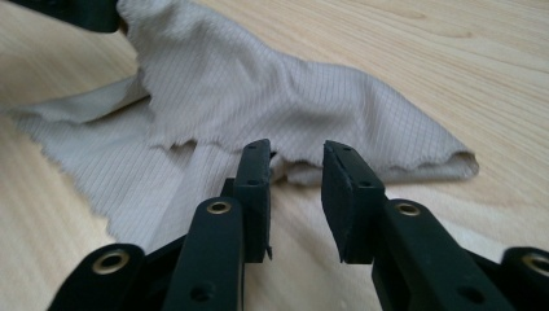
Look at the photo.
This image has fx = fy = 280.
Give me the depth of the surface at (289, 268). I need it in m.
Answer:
Depth: 0.123 meters.
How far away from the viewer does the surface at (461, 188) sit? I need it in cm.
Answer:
The depth is 13.4 centimeters.
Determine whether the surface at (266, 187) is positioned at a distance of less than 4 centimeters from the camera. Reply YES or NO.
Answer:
NO
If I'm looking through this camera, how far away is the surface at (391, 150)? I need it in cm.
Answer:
It's 12.4 centimeters away.
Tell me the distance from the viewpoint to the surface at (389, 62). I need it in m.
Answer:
Approximately 0.180 meters.
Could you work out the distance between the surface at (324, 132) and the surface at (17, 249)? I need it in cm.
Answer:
Just about 16.0 centimeters.
